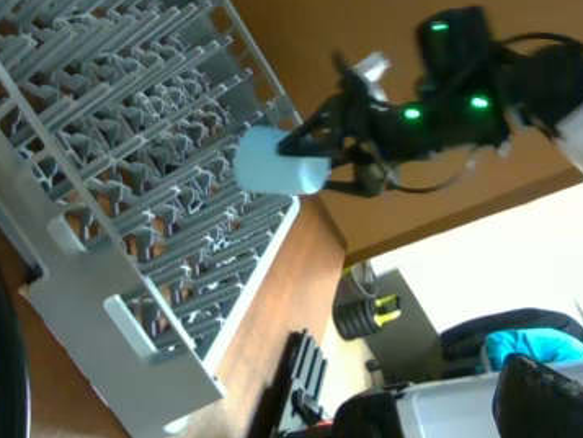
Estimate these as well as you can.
Of the spot at (123, 125) and the spot at (18, 28), which has the smaller depth?
the spot at (18, 28)
quick check: the spot at (8, 384) or the spot at (353, 110) closer to cam?
the spot at (8, 384)
The spot at (61, 97) from the spot at (177, 394), distance?
0.293 meters
Does the spot at (472, 265) lie farther from the camera than the spot at (61, 97)?
yes
Tell me if the spot at (177, 394) is nearer to the camera than 0.6 meters.
yes
Please estimate how far the spot at (353, 110) lies from the spot at (8, 384).
0.369 meters
